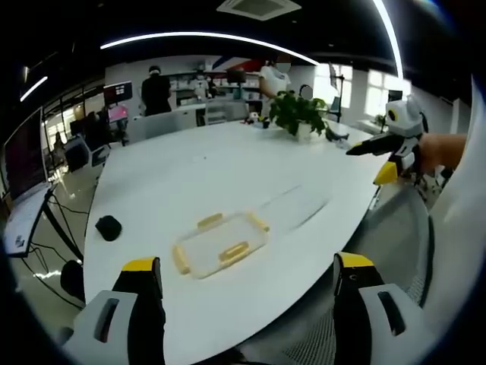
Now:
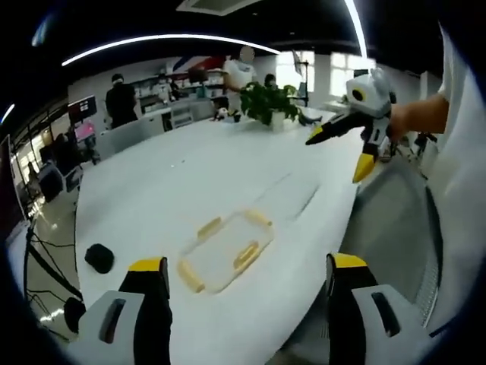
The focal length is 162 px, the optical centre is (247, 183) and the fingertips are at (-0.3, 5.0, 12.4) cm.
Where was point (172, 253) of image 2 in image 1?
[171, 238]
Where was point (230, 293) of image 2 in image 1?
[213, 282]
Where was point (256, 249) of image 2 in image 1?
[245, 249]
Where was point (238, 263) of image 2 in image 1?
[225, 257]
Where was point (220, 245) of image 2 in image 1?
[215, 239]
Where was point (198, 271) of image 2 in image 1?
[189, 257]
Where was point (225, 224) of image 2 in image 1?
[226, 221]
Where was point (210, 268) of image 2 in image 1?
[200, 257]
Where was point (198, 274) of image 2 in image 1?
[188, 260]
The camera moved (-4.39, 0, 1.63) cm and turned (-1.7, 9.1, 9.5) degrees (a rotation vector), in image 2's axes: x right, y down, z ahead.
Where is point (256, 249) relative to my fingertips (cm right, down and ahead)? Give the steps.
Same point in image 1: (245, 249)
Lens distortion: small
Corrected for the turn = (245, 249) rotated by (1.7, -9.1, -9.5) degrees = (230, 246)
Disparity in x = 230 − 256 = -26 px
Pixels from centre = 230 − 247 = -17 px
Depth = (focal length × move right − pixels from centre × move ahead) / disparity = (162 × (-4.39) − (-17) × 1.63) / (-26) = (-711.18 − (-27.71)) / (-26) = -683.47 / (-26) = 26.3 cm
Right of the camera ≈ 1.6 cm
Down from the camera ≈ 11.4 cm
Offset = (right, down, depth) − fingertips = (1.6, 11.4, 26.3) − (-0.3, 5.0, 12.4) = (1.9, 6.4, 13.9) cm
Would closing now pinch that exact spot? no
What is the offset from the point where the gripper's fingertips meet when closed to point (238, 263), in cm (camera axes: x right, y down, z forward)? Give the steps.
Same point in image 1: (225, 257)
Lens distortion: small
Corrected for the turn = (225, 257) rotated by (1.7, -9.1, -9.5) degrees = (211, 258)
Disparity in x = 211 − 238 = -27 px
Pixels from centre = 211 − 247 = -36 px
Depth = (focal length × move right − pixels from centre × move ahead) / disparity = (162 × (-4.39) − (-36) × 1.63) / (-27) = (-711.18 − (-58.68)) / (-27) = -652.5 / (-27) = 24.2 cm
Right of the camera ≈ -1.3 cm
Down from the camera ≈ 13.1 cm
Offset = (right, down, depth) − fingertips = (-1.3, 13.1, 24.2) − (-0.3, 5.0, 12.4) = (-1.0, 8.1, 11.8) cm
Would closing now pinch that exact spot? no
